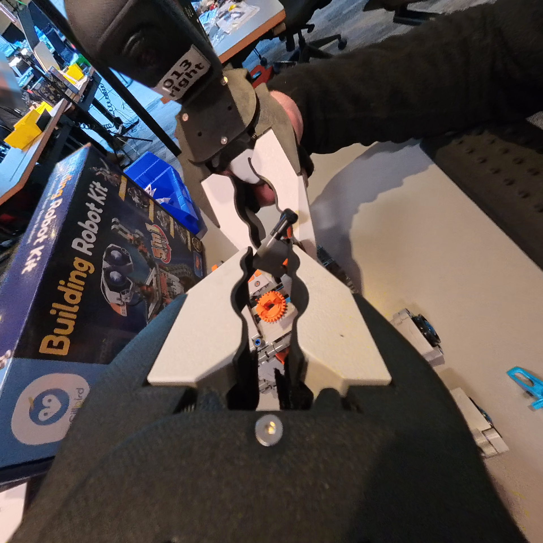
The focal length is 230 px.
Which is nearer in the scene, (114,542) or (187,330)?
(114,542)

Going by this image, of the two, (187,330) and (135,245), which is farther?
(135,245)

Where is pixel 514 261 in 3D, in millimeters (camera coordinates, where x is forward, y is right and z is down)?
(241, 257, -10)

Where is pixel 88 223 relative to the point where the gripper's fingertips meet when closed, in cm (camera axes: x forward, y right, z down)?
(8.4, -18.9, -3.4)

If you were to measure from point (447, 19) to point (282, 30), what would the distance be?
1.32 m

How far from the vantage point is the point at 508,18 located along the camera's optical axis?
0.697ft

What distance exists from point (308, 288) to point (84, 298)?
0.21 meters

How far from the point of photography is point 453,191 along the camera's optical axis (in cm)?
29.7

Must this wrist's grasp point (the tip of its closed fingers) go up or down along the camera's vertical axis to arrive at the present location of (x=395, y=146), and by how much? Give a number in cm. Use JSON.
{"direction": "up", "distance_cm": 18.5}

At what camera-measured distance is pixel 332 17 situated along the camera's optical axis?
2.17m

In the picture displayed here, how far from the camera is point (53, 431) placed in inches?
6.00

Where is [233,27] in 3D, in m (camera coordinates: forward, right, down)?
(1.213, -0.201, -1.302)

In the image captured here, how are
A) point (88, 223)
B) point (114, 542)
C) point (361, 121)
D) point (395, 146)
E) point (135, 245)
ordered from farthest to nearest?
point (395, 146) → point (135, 245) → point (361, 121) → point (88, 223) → point (114, 542)

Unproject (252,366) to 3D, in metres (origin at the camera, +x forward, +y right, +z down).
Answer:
(0.212, -0.017, 0.089)

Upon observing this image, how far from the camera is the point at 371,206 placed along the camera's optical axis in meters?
0.34

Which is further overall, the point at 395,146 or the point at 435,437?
the point at 395,146

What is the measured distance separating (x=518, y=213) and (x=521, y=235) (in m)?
0.02

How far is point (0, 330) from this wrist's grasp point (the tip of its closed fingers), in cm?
20.5

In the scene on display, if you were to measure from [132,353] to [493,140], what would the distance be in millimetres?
422

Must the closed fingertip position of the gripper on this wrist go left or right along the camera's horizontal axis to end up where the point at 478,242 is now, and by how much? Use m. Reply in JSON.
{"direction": "right", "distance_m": 0.237}

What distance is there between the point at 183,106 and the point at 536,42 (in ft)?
1.03

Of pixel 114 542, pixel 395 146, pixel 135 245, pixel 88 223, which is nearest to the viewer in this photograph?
pixel 114 542

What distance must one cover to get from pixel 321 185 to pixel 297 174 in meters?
0.26

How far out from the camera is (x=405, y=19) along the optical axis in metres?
0.40

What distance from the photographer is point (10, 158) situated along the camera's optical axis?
1.94 metres

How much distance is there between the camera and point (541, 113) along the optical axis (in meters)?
0.28

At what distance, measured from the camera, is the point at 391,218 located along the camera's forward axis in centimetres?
31.7
